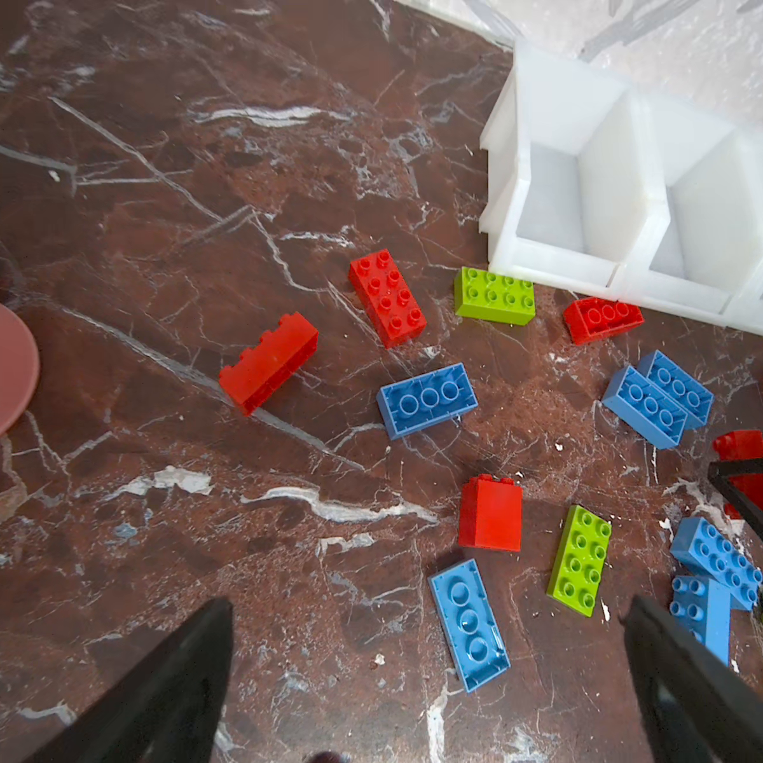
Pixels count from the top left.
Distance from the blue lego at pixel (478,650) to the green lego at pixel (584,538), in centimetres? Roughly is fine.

It's about 10 cm.

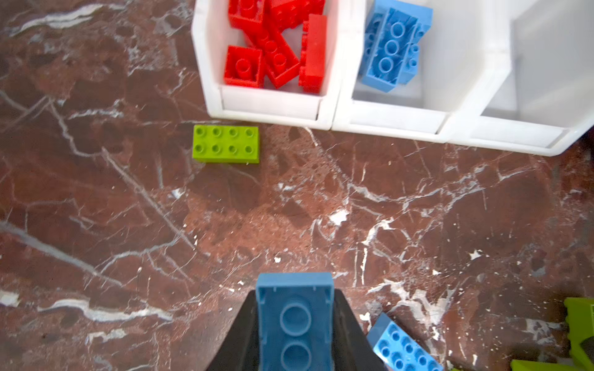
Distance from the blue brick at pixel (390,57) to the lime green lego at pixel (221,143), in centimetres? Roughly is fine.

It's about 19 cm.

